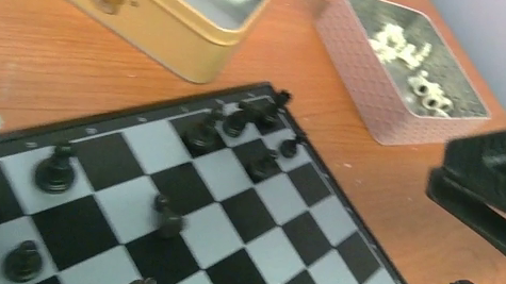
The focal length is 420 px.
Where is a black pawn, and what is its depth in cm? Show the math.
Position in the image: (23, 264)
Edges: (6, 277), (38, 252)
Span in the image = √((38 - 6)² + (277 - 252)²) = 41 px
Physical span ≈ 1.7 cm
Depth = focal length × physical span / span in the image = 420 × 1.7 / 41 = 17.4 cm
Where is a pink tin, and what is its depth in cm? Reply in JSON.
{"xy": [378, 85], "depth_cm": 40.9}
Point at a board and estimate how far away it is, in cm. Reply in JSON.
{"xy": [279, 248], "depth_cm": 26.4}
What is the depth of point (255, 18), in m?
0.327
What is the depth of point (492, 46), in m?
0.753
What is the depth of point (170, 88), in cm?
30.7
